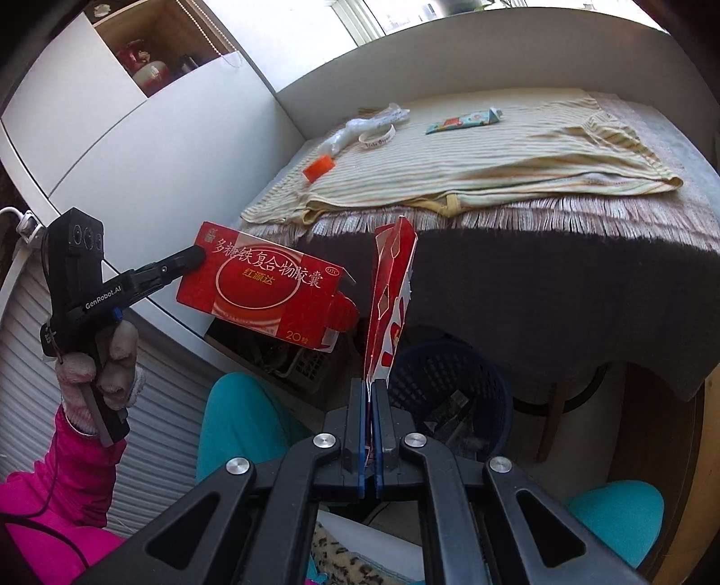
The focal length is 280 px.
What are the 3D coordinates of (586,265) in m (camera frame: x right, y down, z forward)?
(0.167, -0.035, 0.155)

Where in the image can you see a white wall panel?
(148, 149)

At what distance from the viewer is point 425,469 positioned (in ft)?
0.215

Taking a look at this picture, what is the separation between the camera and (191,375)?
630 mm

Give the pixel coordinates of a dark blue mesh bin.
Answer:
[454, 387]

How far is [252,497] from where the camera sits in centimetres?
5.9

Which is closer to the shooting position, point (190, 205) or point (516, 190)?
point (516, 190)

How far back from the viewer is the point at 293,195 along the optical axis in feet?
1.255

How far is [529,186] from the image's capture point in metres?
0.173

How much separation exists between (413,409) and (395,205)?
1.491 ft

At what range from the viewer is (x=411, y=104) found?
444 mm

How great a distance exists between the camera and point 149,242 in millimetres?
445

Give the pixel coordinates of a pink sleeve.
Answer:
[84, 466]

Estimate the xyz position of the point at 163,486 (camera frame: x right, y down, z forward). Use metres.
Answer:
(-0.592, 0.518, 0.542)

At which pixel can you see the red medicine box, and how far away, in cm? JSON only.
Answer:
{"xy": [265, 288], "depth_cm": 22.1}

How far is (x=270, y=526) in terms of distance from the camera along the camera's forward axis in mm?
44

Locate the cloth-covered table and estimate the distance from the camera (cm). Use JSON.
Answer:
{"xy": [562, 261], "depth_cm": 16.7}

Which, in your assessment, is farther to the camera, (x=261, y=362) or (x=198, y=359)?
(x=261, y=362)

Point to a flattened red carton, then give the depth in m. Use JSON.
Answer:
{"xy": [391, 306], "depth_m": 0.133}

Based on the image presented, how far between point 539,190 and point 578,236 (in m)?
0.048

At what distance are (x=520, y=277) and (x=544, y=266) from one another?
2.7cm

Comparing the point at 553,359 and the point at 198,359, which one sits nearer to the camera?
the point at 553,359

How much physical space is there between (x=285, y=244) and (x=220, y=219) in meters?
0.356
